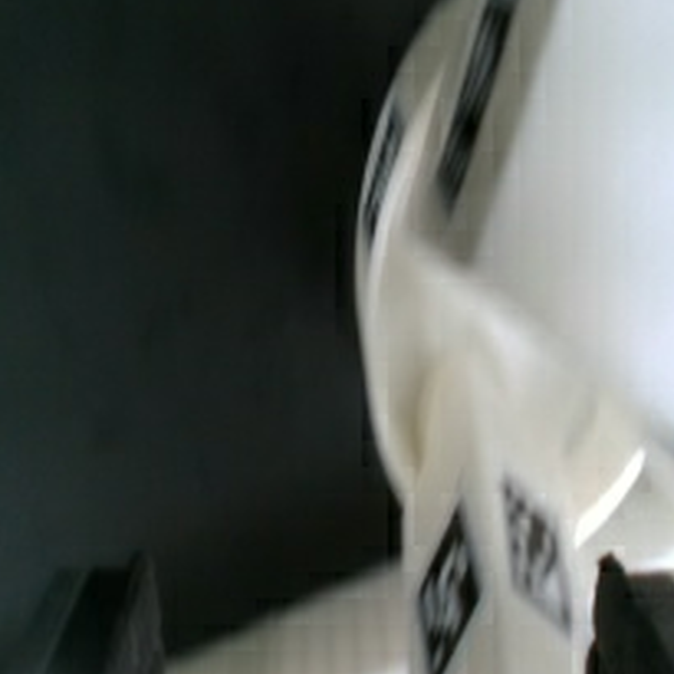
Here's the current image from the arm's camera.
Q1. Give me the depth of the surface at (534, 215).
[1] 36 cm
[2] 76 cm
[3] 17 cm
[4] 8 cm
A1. 3

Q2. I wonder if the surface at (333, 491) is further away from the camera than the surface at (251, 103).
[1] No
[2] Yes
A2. 2

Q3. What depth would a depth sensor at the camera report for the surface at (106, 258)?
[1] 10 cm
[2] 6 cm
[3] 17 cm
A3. 3

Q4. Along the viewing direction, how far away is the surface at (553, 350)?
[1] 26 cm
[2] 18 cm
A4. 2

